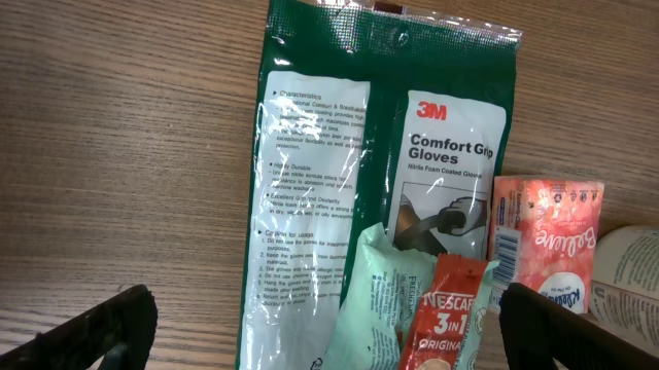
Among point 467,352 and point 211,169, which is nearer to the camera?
point 467,352

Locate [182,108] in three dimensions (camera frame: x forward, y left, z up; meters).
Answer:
(0.169, 0.075, 0.039)

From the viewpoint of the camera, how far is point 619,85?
201mm

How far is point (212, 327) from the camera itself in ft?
0.588

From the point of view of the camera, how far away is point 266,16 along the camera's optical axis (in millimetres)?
171

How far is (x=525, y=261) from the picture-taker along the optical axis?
0.167 m

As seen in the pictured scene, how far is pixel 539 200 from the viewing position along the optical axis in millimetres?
163

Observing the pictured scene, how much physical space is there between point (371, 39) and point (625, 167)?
177mm

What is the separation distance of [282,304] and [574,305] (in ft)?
0.512

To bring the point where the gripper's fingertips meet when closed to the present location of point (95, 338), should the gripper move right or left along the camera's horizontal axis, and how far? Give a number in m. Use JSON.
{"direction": "left", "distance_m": 0.049}

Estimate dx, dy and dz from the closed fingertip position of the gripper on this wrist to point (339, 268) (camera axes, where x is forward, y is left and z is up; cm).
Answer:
(7.8, -0.5, -0.9)

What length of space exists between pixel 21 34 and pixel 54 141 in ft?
0.169

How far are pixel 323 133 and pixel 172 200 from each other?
85mm

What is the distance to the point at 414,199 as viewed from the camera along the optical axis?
175mm

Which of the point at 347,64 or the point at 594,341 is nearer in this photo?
the point at 594,341

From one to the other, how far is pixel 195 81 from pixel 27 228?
0.110 m

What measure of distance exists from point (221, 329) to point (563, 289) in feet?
0.600

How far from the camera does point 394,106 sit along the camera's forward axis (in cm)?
16.9

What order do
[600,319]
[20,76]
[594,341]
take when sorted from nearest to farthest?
1. [594,341]
2. [20,76]
3. [600,319]

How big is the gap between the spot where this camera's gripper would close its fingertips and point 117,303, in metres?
0.053

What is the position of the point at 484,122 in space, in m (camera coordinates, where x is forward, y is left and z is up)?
(0.178, -0.082, 0.034)

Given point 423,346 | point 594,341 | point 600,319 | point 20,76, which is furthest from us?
point 600,319

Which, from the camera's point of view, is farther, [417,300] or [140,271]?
[140,271]

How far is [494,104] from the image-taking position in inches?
7.15

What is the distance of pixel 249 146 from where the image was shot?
0.572 feet

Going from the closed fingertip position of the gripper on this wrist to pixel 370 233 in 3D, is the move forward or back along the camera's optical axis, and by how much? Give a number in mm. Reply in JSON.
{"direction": "forward", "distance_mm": 53}

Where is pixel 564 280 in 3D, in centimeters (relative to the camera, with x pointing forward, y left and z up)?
(17.3, -12.2, -4.9)
